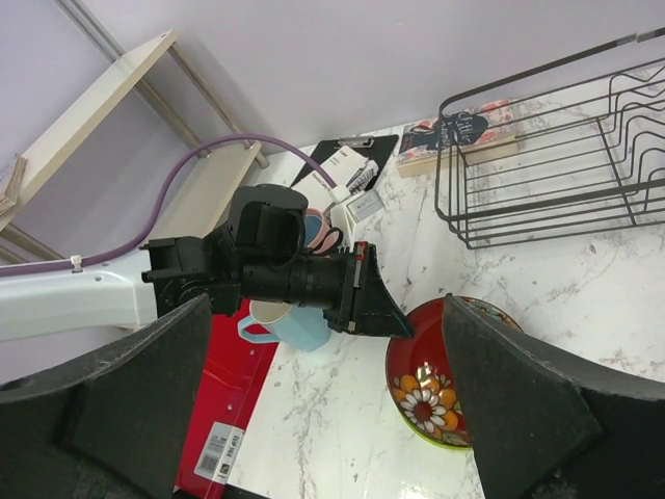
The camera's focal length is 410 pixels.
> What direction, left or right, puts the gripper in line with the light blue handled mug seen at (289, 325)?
left
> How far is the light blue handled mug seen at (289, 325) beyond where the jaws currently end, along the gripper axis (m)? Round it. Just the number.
0.19
